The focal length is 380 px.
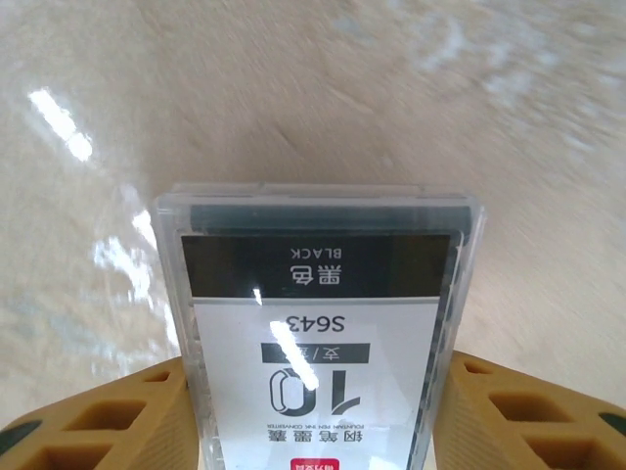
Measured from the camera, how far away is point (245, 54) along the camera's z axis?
7.9 cm

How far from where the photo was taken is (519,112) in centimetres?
9.1

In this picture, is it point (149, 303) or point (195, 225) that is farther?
point (149, 303)

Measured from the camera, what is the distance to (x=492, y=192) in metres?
0.100

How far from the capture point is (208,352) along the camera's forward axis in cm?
7.4

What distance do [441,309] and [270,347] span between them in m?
0.033

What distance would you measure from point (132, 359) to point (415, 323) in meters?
0.089

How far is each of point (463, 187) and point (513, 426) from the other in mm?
58

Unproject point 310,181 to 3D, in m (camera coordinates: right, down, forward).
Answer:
(0.000, -0.013, 0.094)

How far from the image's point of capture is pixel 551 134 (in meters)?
0.094

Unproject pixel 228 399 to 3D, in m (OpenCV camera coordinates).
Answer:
(-0.017, 0.034, 0.078)

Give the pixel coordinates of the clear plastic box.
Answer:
(318, 294)

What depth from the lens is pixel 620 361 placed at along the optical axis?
13.9cm

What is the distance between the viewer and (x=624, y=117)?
94 millimetres

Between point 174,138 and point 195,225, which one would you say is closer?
point 195,225

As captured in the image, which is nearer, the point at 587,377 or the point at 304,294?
the point at 304,294

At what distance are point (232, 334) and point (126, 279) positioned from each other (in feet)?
0.153

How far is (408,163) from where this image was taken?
9.4cm
